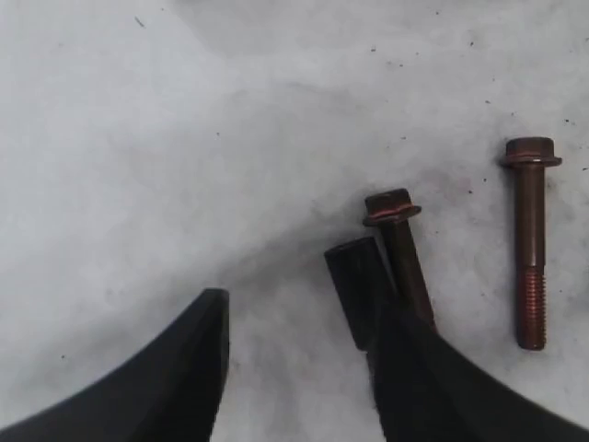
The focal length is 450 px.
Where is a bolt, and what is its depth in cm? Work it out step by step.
Pixel: (528, 156)
Opposite edges: (516, 331), (534, 137)
Apparent size = sqrt((534 - 516)^2 + (331 - 137)^2) = 195 px
Real size ≈ 7.0 cm
Depth = focal length * real size / apparent size = 450 * 7.0 / 195 = 16.2 cm
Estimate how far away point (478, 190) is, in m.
0.170
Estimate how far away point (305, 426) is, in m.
0.152
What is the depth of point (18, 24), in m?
0.153
